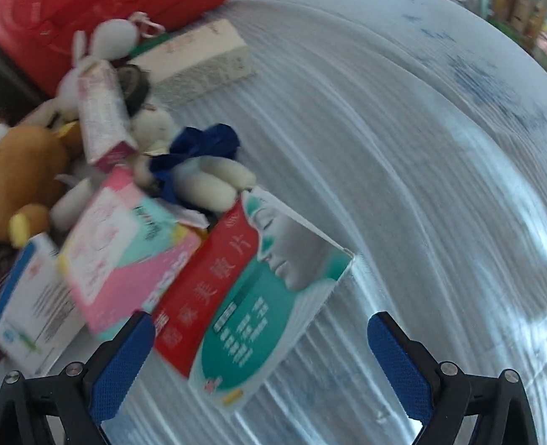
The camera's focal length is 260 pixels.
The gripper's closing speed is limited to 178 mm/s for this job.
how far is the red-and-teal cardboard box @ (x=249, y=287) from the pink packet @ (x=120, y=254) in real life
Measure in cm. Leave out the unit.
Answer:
6.9
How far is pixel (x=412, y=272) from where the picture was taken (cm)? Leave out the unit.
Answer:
13.1
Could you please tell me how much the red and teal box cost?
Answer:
Sorry, the photo can't tell me.
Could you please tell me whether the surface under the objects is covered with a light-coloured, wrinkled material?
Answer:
Yes, the objects are resting on a light-coloured, wrinkled covering.
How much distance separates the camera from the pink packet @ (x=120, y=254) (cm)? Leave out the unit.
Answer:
11.5
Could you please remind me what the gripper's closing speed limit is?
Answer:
The gripper's closing speed limit is 178 mm/s.
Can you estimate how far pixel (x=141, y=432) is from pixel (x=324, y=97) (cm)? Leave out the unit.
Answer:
28.3
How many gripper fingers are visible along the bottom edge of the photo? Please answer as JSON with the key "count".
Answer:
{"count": 2}
